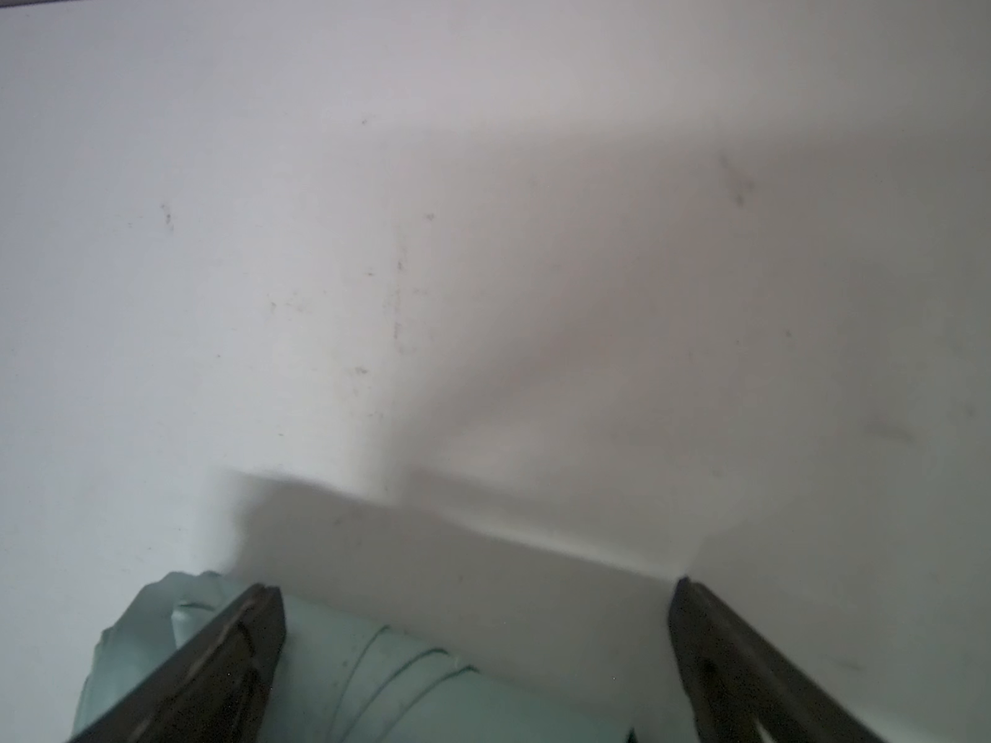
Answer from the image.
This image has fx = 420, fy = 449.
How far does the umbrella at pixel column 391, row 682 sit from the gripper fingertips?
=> 2.4 centimeters
